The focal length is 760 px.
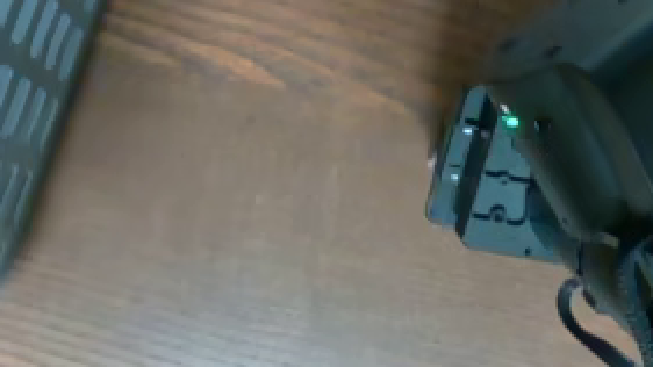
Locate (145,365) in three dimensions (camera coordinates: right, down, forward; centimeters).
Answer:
(-9.6, 9.8, 41.6)

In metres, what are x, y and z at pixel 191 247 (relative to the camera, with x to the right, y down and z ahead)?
(-0.072, 0.035, 0.422)

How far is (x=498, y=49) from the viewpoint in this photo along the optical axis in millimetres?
244

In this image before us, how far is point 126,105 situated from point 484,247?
22.0 centimetres

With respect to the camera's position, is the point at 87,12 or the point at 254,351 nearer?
the point at 87,12

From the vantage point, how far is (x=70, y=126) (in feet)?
1.416

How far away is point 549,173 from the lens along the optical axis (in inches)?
8.40

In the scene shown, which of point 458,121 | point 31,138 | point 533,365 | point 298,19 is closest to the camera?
point 458,121

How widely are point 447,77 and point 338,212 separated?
0.099 m

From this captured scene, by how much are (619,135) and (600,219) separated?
1.32 inches

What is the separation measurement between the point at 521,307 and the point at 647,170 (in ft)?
0.812

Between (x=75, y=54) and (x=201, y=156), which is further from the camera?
(x=201, y=156)

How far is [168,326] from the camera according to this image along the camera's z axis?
41.8cm

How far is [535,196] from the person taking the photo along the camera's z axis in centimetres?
30.7

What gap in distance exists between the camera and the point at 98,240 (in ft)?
1.391

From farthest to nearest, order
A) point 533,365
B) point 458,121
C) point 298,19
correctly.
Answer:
point 298,19 > point 533,365 > point 458,121

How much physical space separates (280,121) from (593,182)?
0.827 feet

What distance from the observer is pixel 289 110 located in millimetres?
429

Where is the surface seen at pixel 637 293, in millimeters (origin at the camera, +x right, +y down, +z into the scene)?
(85, 30, 198)

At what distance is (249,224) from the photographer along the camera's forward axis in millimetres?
422

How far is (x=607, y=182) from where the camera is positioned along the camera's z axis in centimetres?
19.3

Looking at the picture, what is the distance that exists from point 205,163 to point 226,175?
0.013 metres
